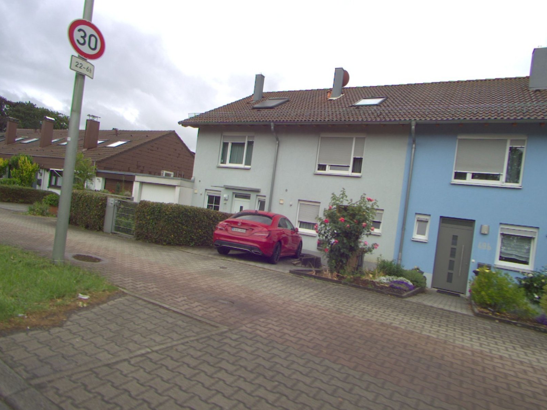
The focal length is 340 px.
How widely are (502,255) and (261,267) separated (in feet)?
26.6

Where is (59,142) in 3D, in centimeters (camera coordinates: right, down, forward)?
(-1728, -485, 2796)

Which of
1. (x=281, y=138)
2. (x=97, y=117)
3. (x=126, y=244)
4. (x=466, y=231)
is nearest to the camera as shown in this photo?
(x=126, y=244)

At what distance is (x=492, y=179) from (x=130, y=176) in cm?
1770

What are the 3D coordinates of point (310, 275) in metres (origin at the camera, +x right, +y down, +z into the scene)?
(0.81, 1.48, 7.25)

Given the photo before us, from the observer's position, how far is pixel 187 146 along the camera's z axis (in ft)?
89.2

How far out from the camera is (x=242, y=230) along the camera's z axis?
8900mm

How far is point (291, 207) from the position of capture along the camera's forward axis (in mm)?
14141

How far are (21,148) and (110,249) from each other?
26.3 metres

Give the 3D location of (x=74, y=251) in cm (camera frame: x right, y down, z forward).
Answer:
(-413, 93, 711)

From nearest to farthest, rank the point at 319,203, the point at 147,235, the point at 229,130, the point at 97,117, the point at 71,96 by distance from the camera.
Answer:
the point at 71,96 < the point at 147,235 < the point at 319,203 < the point at 229,130 < the point at 97,117

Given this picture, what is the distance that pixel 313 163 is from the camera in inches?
543

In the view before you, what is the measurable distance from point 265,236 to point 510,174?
8.21 meters

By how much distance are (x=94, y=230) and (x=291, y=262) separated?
628 centimetres

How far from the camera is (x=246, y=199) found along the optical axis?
15569 millimetres

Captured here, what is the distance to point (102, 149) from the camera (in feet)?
77.1

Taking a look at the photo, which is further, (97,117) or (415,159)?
(97,117)

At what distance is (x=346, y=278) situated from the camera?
8107 mm

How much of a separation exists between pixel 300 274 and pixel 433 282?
6374mm

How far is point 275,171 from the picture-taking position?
14.6m

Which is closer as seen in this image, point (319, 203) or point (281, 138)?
point (319, 203)

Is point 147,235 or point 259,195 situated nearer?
point 147,235

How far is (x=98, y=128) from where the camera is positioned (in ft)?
81.2
